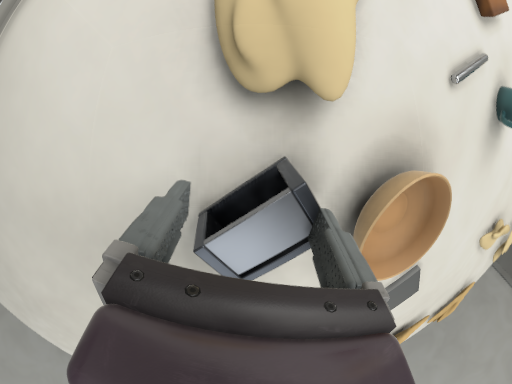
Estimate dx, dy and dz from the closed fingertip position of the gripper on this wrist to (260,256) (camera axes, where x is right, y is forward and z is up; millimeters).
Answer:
(6, 13, -38)

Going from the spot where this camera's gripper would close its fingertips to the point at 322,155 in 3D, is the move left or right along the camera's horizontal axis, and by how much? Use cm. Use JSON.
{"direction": "right", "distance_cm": 6.5}

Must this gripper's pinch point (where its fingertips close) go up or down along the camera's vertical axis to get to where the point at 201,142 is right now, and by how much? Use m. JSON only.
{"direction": "up", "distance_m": 0.056}

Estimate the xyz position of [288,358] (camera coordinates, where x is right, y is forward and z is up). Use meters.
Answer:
(0.008, 0.041, -0.041)

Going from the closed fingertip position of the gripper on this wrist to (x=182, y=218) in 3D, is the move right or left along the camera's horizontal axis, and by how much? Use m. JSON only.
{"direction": "left", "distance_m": 0.047}

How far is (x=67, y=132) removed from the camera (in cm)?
14.3

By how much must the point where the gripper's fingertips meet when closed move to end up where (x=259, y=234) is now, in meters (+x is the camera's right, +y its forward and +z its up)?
(0.005, 0.003, -0.017)

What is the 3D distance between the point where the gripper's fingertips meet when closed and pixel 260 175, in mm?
46

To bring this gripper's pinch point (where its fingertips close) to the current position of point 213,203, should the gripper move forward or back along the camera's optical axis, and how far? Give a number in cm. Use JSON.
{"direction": "forward", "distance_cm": 4.7}

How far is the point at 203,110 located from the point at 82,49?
0.133 metres

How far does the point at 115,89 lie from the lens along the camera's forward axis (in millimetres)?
138

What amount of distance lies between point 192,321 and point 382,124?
0.739 ft

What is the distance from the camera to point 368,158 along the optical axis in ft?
0.658

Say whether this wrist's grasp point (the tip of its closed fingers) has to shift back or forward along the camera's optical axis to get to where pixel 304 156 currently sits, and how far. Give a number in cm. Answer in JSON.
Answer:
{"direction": "forward", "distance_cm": 3.8}

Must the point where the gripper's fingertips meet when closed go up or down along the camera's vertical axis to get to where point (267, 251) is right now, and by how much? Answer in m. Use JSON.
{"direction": "down", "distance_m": 0.033}

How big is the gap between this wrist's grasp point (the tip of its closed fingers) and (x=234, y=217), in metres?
0.057

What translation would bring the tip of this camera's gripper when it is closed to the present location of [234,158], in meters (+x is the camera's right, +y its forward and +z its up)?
(-0.017, 0.030, 0.043)

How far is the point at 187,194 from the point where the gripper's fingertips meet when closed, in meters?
0.048

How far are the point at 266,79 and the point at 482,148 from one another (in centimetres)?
41.0

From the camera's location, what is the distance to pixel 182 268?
0.203ft
